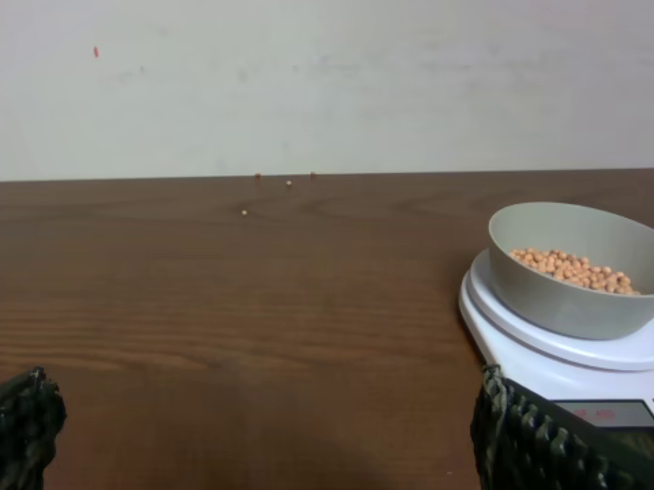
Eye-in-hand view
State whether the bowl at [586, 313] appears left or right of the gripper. Right
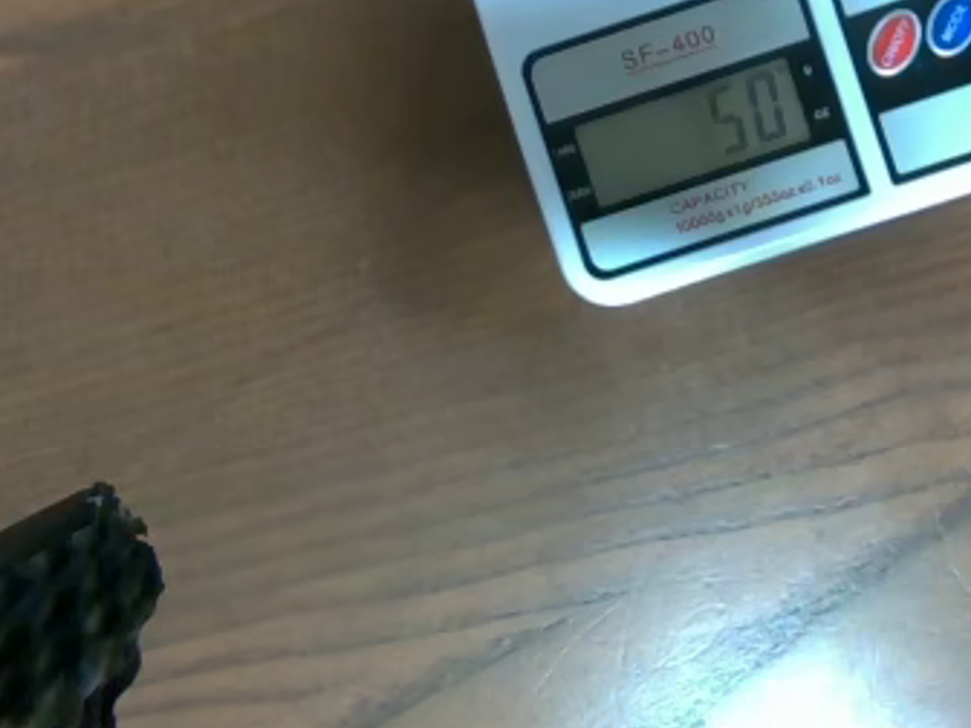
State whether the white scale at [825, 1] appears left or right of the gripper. Right
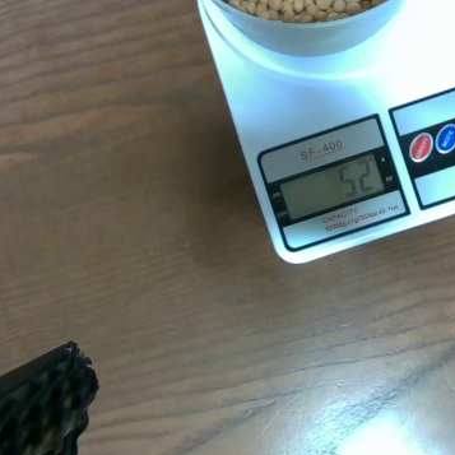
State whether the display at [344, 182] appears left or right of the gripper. Right
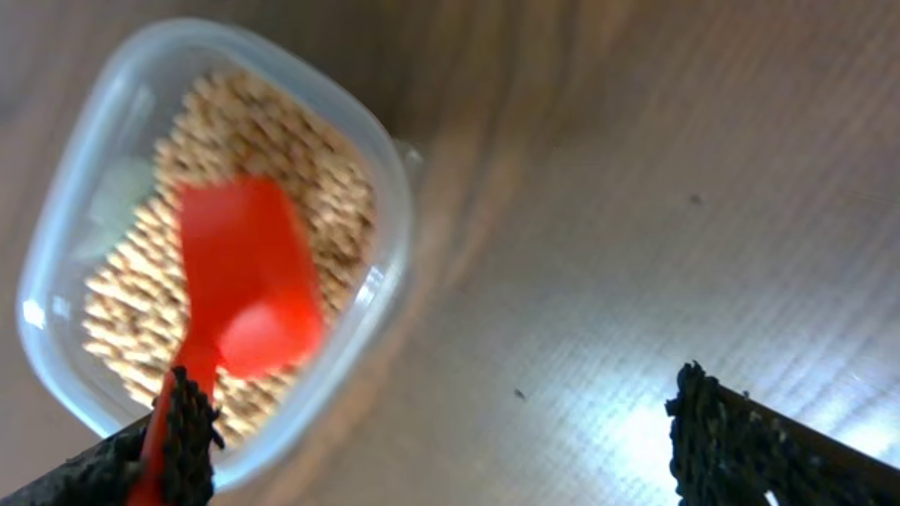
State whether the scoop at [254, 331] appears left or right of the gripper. Left
